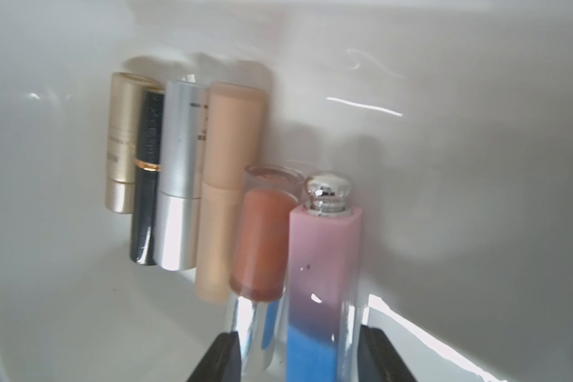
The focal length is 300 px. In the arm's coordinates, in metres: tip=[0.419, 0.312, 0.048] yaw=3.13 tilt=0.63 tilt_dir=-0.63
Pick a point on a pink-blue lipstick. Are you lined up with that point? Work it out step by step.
Pink-blue lipstick: at (320, 299)
Going straight down, the gripper lands at: (300, 334)
Error right in the picture ≈ 0.008 m
Error up in the picture ≈ 0.014 m
Picture right, in the arm's axes = (cos(yaw), sin(yaw)) = (cos(3.13), sin(3.13)) = (-1.000, 0.012)
Picture up, in the arm's axes = (-sin(yaw), cos(yaw)) = (-0.012, -1.000)
Move = error right · picture right + error up · picture up = 0.008 · (-1.000, 0.012) + 0.014 · (-0.012, -1.000) = (-0.008, -0.014) m
New position = tip + move = (0.419, 0.312) + (-0.008, -0.014) = (0.411, 0.298) m
Distance to move = √((-0.008)² + (-0.014)²) = 0.016 m
Lined up (within 0.02 m)? 0.016 < 0.02, so yes
